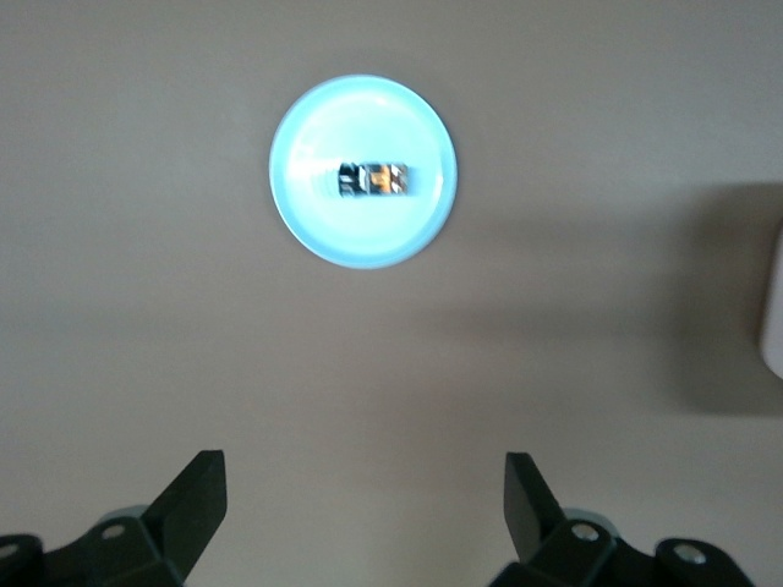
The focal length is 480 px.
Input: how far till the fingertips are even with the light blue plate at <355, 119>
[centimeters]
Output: The light blue plate at <355, 119> is 32.8 cm ahead.
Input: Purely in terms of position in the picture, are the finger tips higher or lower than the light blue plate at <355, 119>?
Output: The finger tips are lower in the picture.
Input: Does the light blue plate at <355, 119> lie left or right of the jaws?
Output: Left, that's it.
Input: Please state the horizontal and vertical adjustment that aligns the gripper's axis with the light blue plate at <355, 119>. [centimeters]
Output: In the end effector's frame, pointing the fingers straight at the light blue plate at <355, 119> calls for a shift of 3.0 cm left and 21.4 cm up.
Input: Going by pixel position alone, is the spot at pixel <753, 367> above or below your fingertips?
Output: The spot at pixel <753, 367> appears above the fingertips in the shot.
